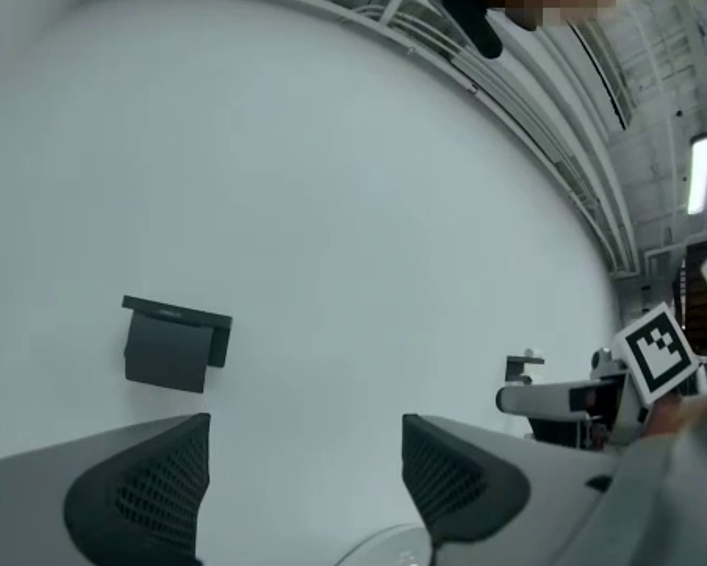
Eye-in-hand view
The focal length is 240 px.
Range to the black fixture near (172, 344)? Use meters.
From the lens, the black fixture near (172, 344) is about 0.272 m away.
The spot at pixel (100, 347) and the spot at pixel (346, 277): which of them is farther from the lens?
Between the spot at pixel (100, 347) and the spot at pixel (346, 277), the greater distance from the camera belongs to the spot at pixel (346, 277).
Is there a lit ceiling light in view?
Yes, at the upper right.
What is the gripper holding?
The gripper is not holding anything; its fingers are open and empty.
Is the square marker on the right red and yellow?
No, the square marker on the right is black and white.
